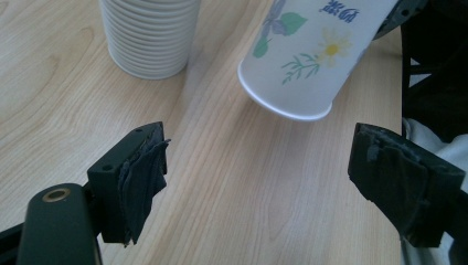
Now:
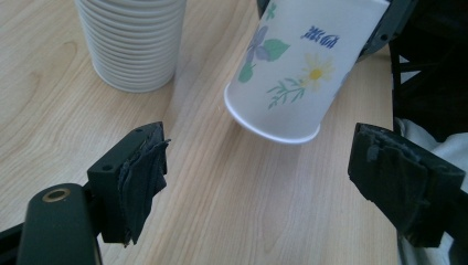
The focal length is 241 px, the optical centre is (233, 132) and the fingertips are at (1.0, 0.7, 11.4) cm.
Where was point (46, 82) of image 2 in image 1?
[64, 65]
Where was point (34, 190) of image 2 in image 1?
[51, 168]
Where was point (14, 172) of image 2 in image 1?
[33, 150]
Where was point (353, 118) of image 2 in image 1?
[362, 115]
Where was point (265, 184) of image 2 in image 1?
[272, 174]
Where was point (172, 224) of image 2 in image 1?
[182, 207]
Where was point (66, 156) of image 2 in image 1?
[82, 137]
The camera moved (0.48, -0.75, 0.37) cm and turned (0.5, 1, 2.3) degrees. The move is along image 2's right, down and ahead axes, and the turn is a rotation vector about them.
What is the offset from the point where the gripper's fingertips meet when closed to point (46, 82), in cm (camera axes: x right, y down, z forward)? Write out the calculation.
Same point in image 1: (64, 65)
Lens distortion: small
Corrected for the turn = (64, 65) rotated by (-0.5, -1, -2.3) degrees = (55, 73)
Disparity in x = 55 − 46 = 9 px, too small to triangulate
Depth by eye ≈ 19.0 cm
Right of the camera ≈ -15.0 cm
Down from the camera ≈ -4.0 cm
From the fingertips = (right, down, depth) − fingertips = (-15.0, -4.0, 19.0) − (1.0, 0.7, 11.4) = (-16.0, -4.7, 7.6) cm
Between the fingers? no
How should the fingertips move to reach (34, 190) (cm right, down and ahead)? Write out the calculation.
Same point in image 1: (51, 168)
Lens distortion: small
Corrected for the turn = (51, 168) rotated by (-0.5, -1, -2.3) degrees = (46, 178)
Disparity in x = 46 − 34 = 12 px
Pixels from centre = 46 − 233 = -187 px
Depth = (focal length × move right − pixels from centre × move ahead) ÷ disparity = (241 × 0.48 − (-187) × 0.37) ÷ 12 = (115.68 − (-69.19)) ÷ 12 = 184.87 ÷ 12 = 15.4 cm
Right of the camera ≈ -12.9 cm
Down from the camera ≈ 3.7 cm
From the fingertips = (right, down, depth) − fingertips = (-12.9, 3.7, 15.4) − (1.0, 0.7, 11.4) = (-13.9, 3.0, 4.0) cm
Between the fingers? no
